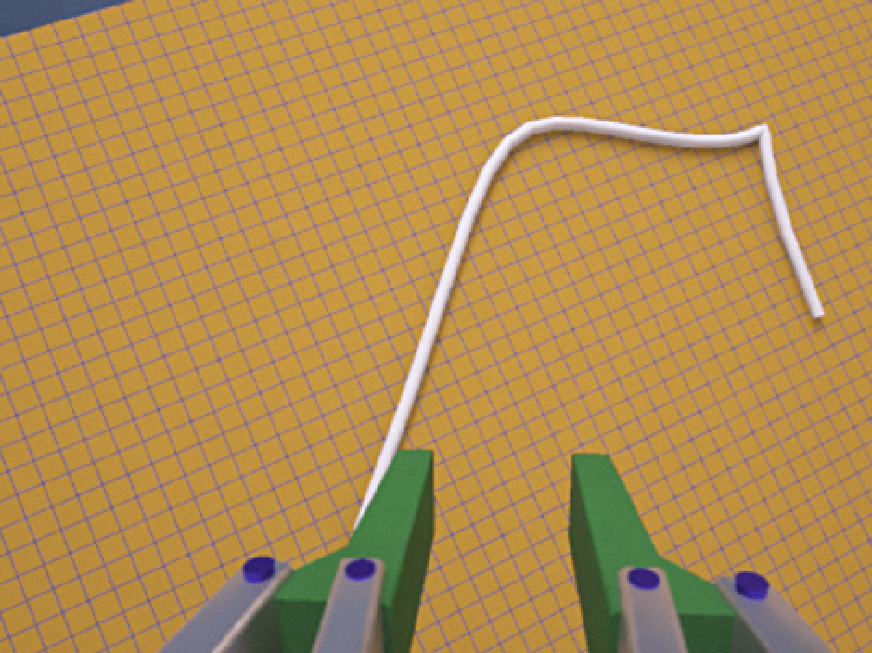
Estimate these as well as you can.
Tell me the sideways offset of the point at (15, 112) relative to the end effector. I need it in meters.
Around 0.179 m to the left.
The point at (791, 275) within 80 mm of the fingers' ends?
nope
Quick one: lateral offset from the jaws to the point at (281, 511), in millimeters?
Around 78 mm to the left.
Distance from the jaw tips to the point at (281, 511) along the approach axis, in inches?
2.5 in along the approach axis.
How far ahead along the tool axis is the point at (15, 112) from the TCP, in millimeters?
104 mm.
